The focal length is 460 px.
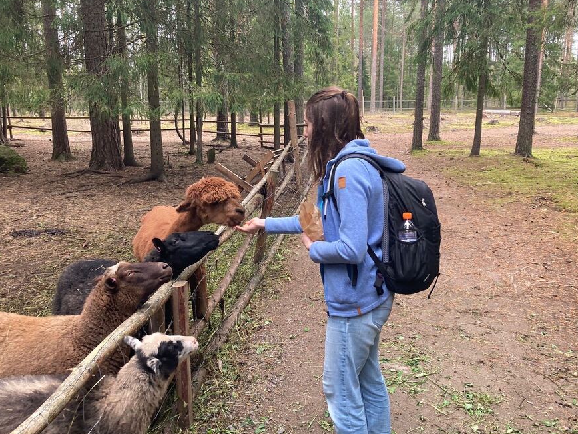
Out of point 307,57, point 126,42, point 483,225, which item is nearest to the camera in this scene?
point 483,225

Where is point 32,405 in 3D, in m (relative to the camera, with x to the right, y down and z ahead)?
(-1.39, 1.02, 2.48)

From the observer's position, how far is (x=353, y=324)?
237 cm

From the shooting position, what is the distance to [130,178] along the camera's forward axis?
13411 mm

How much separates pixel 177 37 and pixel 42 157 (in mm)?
9362

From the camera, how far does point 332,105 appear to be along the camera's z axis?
7.69 ft

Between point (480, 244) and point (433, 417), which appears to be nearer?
point (433, 417)

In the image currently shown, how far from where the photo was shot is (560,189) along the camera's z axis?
452 inches

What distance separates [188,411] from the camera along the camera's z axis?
345 centimetres

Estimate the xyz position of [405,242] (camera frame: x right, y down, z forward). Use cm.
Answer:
(58, 13, 231)

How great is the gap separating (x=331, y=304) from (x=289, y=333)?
2.86 m

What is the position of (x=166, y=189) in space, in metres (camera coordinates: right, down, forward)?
(-3.29, -0.75, 12.46)

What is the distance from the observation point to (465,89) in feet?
60.8

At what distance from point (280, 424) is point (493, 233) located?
6.41 m

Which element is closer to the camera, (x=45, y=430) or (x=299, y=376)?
(x=45, y=430)

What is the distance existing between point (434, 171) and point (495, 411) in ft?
42.6

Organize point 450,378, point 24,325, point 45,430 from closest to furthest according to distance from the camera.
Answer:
point 45,430 → point 24,325 → point 450,378

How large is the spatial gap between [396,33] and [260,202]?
68.8 m

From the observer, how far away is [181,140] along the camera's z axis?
26.1 meters

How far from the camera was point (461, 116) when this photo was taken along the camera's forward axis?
47162mm

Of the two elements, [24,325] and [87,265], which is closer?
[24,325]

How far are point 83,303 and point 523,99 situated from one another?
53.3 ft

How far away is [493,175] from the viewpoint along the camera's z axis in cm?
1402
